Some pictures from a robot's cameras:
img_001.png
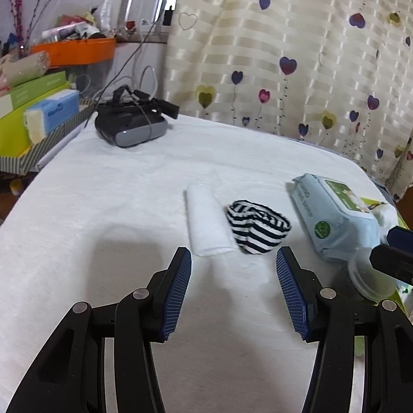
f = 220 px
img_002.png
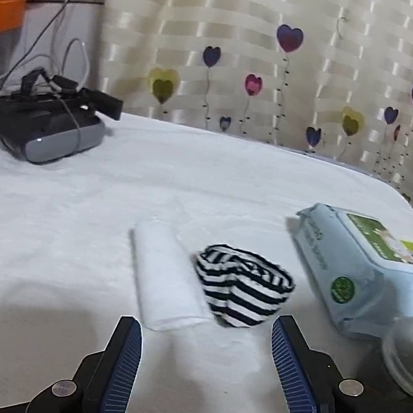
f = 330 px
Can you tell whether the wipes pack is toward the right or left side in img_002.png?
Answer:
Right
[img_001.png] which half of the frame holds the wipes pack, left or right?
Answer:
Right
